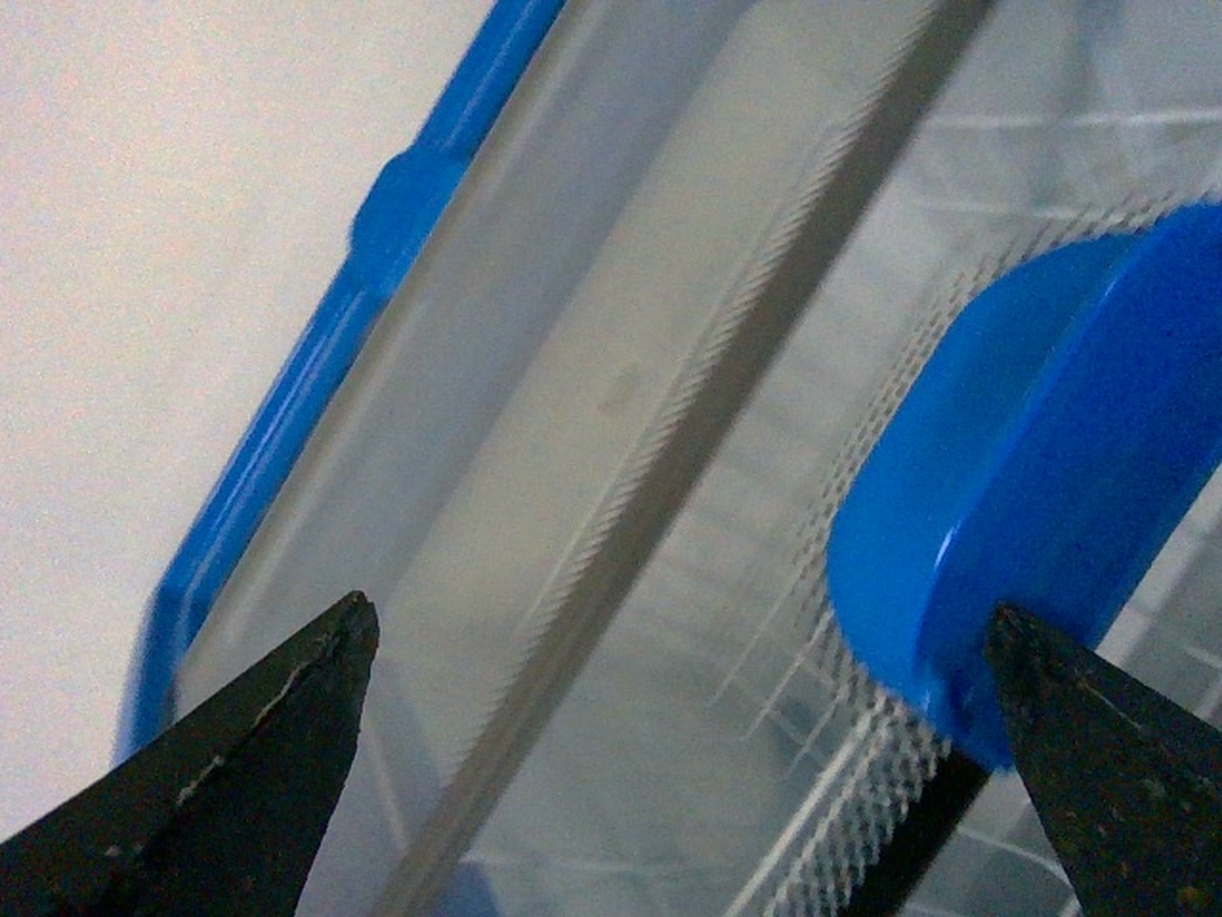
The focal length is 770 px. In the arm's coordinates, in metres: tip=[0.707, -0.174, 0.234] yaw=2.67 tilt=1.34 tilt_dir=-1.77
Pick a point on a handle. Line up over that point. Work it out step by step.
Handle: pixel (1049, 461)
Where the gripper would land: (746, 663)
Offset right in the image ≈ 0.046 m
Offset up in the image ≈ 0.013 m
Image right, in the arm's axes = (cos(yaw), sin(yaw)) = (cos(2.67), sin(2.67)) = (-0.891, 0.454)
Image up, in the arm's axes = (-sin(yaw), cos(yaw)) = (-0.454, -0.891)
Move = offset right × image right + offset up × image up = 0.046 × (-0.891, 0.454) + 0.013 × (-0.454, -0.891) = (-0.047, 0.009) m
New position = tip + move = (0.707, -0.174) + (-0.047, 0.009) = (0.660, -0.165) m
Length of the move = √((-0.047)² + 0.009²) = 0.048 m
Already lined up (within 0.02 m)? 0.048 ≥ 0.02, so no
